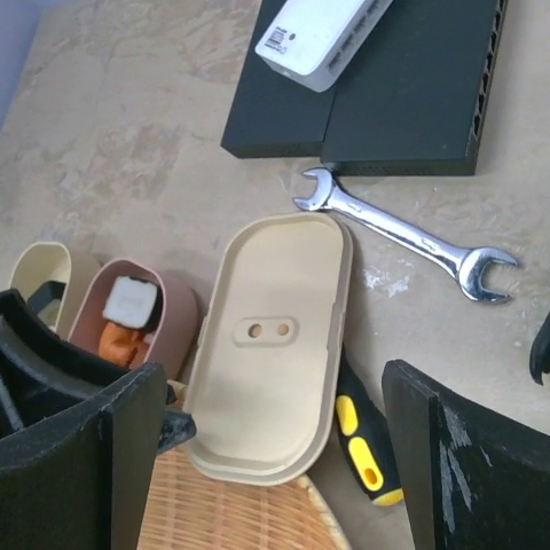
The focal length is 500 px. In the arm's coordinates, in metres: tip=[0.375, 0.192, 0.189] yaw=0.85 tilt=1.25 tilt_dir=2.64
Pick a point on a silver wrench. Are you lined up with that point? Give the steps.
Silver wrench: pixel (465, 262)
Where the gripper would land, going straight down: (445, 420)
Gap right in the picture ≈ 0.026 m
Gap up in the picture ≈ 0.088 m
Picture right, in the arm's axes = (cos(yaw), sin(yaw)) = (cos(0.85), sin(0.85)) = (0.660, 0.751)
Picture up, in the arm's axes = (-sin(yaw), cos(yaw)) = (-0.751, 0.660)
Move = gap right * picture right + gap up * picture up = 0.026 * (0.660, 0.751) + 0.088 * (-0.751, 0.660) = (-0.049, 0.078) m
Goal = tip + move = (0.375, 0.192) + (-0.049, 0.078) = (0.326, 0.270) m
Length of the move = sqrt((-0.049)^2 + 0.078^2) = 0.092 m
Lined up (within 0.02 m)? 0.092 >= 0.02, so no
